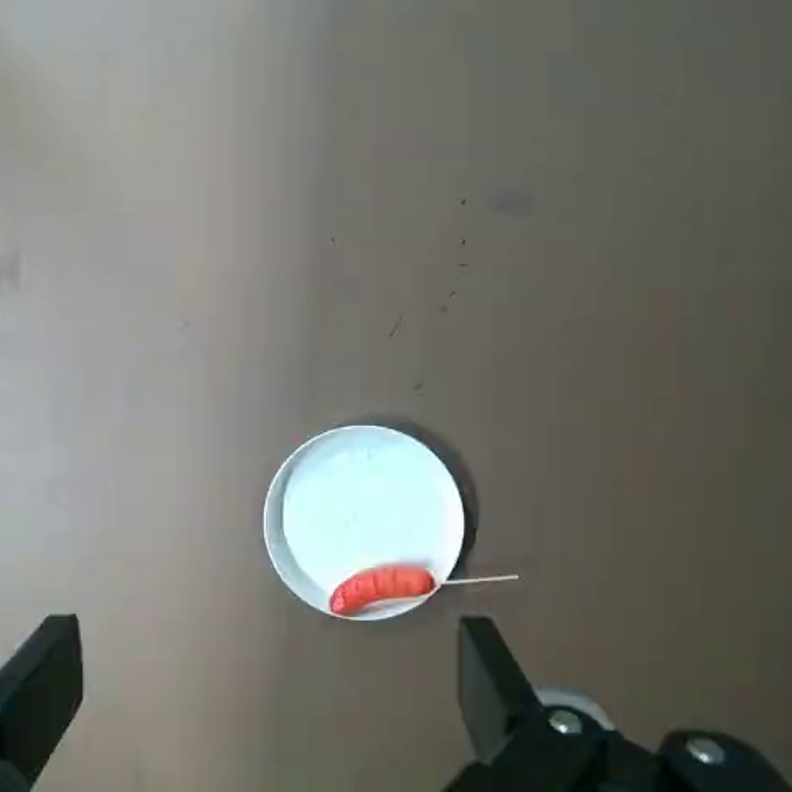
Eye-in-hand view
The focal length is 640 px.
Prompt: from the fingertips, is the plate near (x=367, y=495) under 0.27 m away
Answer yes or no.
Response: No

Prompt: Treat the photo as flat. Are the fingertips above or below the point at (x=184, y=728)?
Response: Above

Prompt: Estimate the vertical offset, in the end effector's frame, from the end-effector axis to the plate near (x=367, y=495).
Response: Down 0.087 m

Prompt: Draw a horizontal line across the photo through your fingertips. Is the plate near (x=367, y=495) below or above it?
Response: Above

